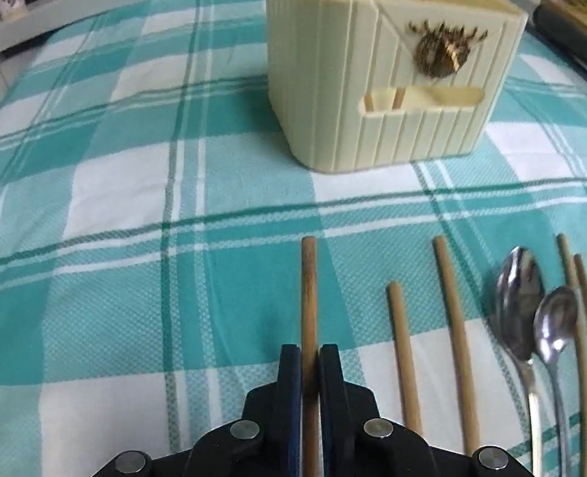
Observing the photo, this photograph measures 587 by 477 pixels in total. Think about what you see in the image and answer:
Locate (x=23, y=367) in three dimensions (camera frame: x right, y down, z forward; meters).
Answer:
(-0.156, 0.070, 0.161)

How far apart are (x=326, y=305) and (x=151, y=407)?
0.103 m

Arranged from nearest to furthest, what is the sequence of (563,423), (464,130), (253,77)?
(563,423), (464,130), (253,77)

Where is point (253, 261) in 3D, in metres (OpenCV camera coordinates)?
(-0.022, 0.012, 0.205)

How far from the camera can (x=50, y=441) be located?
0.455 ft

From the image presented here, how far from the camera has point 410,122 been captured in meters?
0.223

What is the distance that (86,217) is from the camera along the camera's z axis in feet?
0.737

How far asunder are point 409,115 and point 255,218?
117 millimetres

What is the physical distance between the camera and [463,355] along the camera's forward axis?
0.167 m

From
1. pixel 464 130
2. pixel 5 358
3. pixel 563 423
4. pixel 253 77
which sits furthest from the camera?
pixel 253 77

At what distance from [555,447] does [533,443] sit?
0.058 feet

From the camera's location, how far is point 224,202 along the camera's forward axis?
0.758 ft

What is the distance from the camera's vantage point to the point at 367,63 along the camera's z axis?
181mm

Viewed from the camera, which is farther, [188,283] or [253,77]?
[253,77]

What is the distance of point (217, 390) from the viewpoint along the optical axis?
16.2 centimetres

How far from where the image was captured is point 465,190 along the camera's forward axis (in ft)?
0.795

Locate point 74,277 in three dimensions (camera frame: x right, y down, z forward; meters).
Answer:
(-0.133, 0.022, 0.196)

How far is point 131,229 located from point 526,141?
330 mm

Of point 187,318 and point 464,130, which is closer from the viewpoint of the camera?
point 187,318

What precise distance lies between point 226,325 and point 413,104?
170 mm

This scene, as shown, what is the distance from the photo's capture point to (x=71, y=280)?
0.638 ft

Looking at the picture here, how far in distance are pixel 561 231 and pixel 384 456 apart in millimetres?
241
